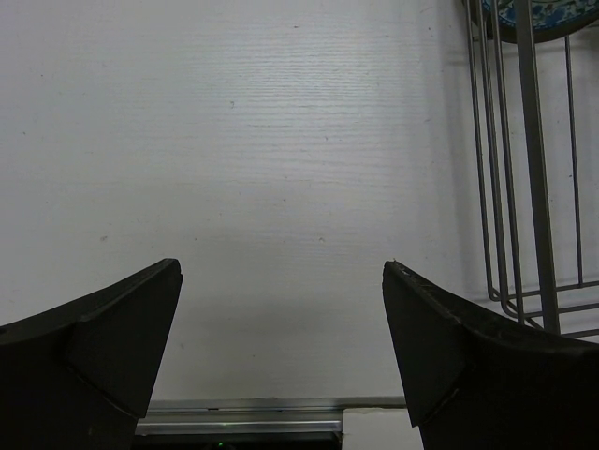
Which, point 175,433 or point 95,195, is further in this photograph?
point 175,433

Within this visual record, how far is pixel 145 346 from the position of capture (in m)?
0.118

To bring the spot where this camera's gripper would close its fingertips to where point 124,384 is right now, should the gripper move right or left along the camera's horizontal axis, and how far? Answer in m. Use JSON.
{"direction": "left", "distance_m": 0.043}

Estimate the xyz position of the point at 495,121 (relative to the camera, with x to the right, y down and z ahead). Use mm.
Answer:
(159, -84, 285)

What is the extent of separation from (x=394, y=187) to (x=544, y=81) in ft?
0.469

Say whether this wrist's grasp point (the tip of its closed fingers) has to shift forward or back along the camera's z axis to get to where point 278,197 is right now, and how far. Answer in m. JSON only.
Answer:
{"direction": "forward", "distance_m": 0.136}

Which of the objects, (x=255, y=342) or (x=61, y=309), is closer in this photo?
(x=61, y=309)

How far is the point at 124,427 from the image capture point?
0.341 ft

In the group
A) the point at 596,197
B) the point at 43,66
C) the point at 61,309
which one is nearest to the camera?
the point at 61,309

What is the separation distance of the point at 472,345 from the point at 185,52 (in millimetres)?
277

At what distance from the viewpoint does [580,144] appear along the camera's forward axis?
0.948 feet

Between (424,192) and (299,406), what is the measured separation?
0.202m

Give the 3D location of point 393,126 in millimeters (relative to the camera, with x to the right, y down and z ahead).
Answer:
(78, -79, 283)

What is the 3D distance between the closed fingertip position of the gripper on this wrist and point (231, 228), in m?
0.145

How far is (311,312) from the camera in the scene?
296mm

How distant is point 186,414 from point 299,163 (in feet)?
0.741

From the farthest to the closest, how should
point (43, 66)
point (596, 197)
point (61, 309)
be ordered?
1. point (596, 197)
2. point (43, 66)
3. point (61, 309)

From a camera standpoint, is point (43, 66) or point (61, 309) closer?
point (61, 309)

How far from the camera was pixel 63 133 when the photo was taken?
0.276 metres

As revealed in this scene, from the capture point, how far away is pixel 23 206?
0.281 metres

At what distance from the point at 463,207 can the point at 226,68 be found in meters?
0.213

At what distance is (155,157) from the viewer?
0.918 ft

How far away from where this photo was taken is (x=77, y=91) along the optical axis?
27.3cm

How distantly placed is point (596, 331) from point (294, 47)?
33.9 centimetres

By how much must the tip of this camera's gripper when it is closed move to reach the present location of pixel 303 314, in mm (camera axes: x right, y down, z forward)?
(14, 52, 147)

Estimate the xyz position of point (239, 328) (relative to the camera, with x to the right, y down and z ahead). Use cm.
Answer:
(-4.3, 8.0, 29.6)

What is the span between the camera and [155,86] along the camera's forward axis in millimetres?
274
